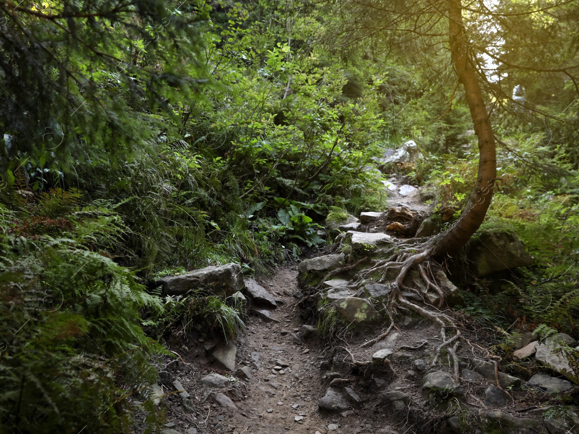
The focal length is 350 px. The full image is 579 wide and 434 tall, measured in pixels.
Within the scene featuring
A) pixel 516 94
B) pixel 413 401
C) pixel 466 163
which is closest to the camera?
pixel 413 401

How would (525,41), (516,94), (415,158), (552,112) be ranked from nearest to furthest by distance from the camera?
(525,41) → (516,94) → (552,112) → (415,158)

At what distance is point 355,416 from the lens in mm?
3707

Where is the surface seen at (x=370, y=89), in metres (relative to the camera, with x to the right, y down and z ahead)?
(2.16, -3.42, 9.47)

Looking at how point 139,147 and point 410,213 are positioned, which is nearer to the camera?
point 139,147

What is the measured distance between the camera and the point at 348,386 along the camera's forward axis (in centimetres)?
404

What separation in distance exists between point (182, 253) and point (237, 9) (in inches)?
190

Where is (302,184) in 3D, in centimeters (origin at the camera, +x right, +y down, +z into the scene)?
(34, -89, 961)

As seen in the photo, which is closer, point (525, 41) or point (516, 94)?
point (525, 41)

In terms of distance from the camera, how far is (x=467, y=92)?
4.94 meters

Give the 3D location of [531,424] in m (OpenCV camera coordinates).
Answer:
(2.05, 1.75, 2.97)

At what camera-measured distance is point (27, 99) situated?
90.6 inches

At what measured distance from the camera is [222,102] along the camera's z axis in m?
7.81

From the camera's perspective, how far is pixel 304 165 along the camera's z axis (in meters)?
9.50

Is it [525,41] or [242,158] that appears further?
[242,158]

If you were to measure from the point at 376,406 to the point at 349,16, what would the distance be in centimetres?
546

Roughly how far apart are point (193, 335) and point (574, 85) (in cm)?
615

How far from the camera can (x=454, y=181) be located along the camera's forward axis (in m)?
8.04

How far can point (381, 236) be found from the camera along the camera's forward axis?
6.72 m

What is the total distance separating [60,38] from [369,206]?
7.94 meters

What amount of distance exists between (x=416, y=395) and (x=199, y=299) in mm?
2652

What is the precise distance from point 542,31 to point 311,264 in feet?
16.0

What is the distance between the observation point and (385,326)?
475 cm
